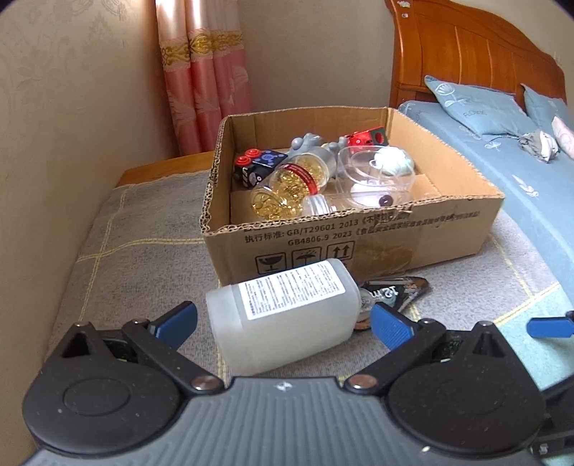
How far does the camera sit from the point at (326, 367)? 17.0 cm
what is distance of the point at (103, 134) to the camera 32.3 cm
distance from camera to the point at (426, 98)? 103.3 cm
Could you tell me how far apart the point at (426, 98) and the point at (103, 134) really are? 131.8 cm
Determine whether the point at (138, 202) or the point at (349, 152) is closer to the camera. the point at (349, 152)
